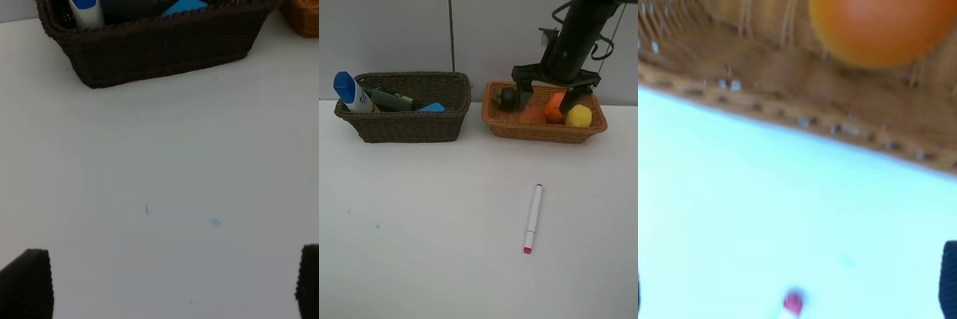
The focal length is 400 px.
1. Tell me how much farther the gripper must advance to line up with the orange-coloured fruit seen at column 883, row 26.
106 mm
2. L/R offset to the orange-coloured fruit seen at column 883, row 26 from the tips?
48 mm to the right
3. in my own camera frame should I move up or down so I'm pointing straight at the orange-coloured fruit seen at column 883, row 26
up
